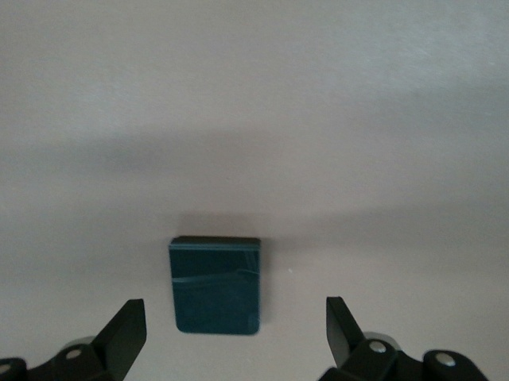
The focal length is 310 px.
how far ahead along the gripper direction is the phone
2.9 inches

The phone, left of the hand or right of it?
left

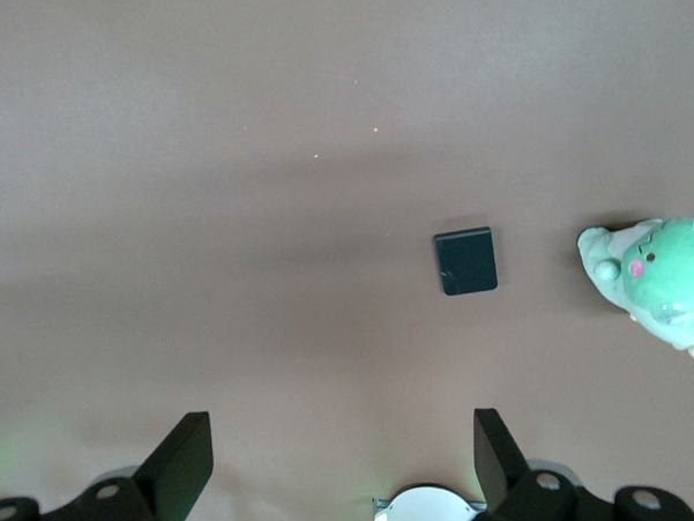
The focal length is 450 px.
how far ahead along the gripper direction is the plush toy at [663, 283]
9.5 inches

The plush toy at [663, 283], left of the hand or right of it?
right

